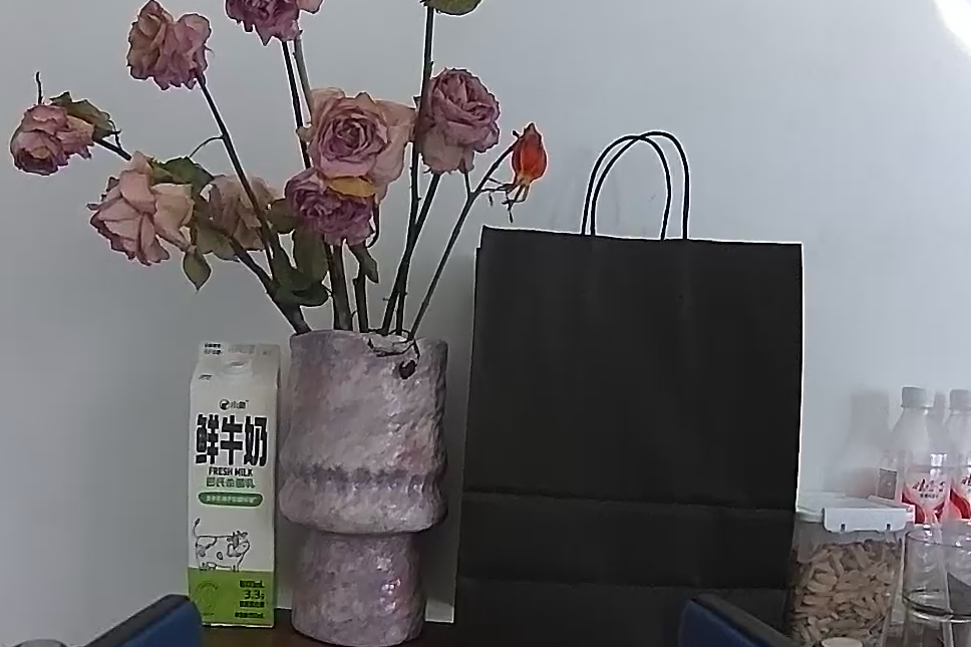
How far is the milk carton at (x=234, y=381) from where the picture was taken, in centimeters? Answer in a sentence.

The milk carton at (x=234, y=381) lies at roughly 58.2 cm from the camera.

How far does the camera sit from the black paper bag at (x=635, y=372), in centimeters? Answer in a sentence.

The distance between the lens and the black paper bag at (x=635, y=372) is 54.0 cm.

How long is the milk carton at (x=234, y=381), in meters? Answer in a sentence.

The actual length of the milk carton at (x=234, y=381) is close to 0.231 m.

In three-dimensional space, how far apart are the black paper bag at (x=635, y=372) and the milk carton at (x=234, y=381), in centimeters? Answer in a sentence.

The 3D distance between the black paper bag at (x=635, y=372) and the milk carton at (x=234, y=381) comes to 31.1 cm.

